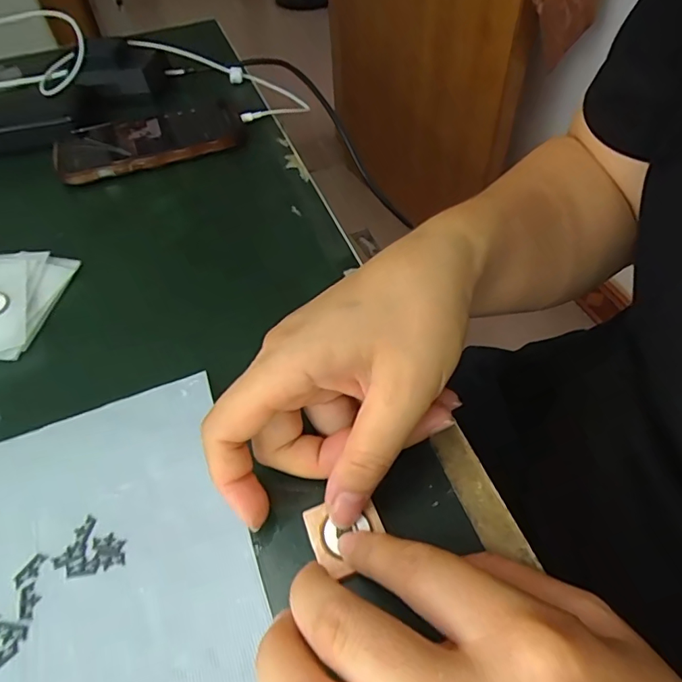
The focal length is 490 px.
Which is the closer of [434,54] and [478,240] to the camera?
[478,240]

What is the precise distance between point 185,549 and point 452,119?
1.140 m

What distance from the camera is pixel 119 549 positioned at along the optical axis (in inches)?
7.94

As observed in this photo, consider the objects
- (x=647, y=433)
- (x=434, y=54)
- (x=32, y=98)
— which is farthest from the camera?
(x=434, y=54)

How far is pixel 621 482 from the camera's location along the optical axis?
0.783ft

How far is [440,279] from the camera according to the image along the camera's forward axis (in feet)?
0.624

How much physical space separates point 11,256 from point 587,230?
0.354 metres

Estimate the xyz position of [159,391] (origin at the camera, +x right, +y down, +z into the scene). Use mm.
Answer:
(-93, 26, 250)

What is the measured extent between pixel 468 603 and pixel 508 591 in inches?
0.43

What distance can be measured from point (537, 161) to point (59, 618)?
0.336 meters

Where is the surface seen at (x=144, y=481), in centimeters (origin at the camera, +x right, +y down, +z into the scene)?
(-8.9, 6.3, 21.9)

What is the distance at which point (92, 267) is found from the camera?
32.5 centimetres

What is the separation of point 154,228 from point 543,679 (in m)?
0.335

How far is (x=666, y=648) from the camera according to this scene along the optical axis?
199mm

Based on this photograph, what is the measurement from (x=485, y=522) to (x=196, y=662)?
12.1 centimetres

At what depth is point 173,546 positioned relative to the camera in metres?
0.201

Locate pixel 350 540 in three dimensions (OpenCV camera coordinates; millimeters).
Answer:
(3, 76, 186)

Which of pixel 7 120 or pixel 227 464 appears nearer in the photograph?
pixel 227 464

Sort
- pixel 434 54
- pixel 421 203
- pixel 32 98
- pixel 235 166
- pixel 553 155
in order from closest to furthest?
1. pixel 553 155
2. pixel 235 166
3. pixel 32 98
4. pixel 434 54
5. pixel 421 203

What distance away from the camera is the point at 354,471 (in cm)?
18.8

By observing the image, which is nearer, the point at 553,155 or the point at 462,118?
the point at 553,155

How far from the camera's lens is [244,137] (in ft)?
1.350

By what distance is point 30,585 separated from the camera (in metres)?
0.195
